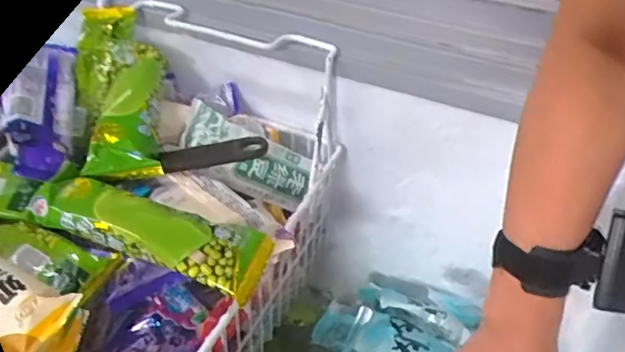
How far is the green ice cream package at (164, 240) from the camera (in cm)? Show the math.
Endpoints: (42, 185), (262, 274)
Actual size ≈ 18.3 cm
Size in the image = √((262 - 42)² + (274 - 185)²) = 237 px
Focal length ≈ 560 px
Depth = focal length · actual size / size in the image = 560 · 18.3 / 237 = 43.2 cm
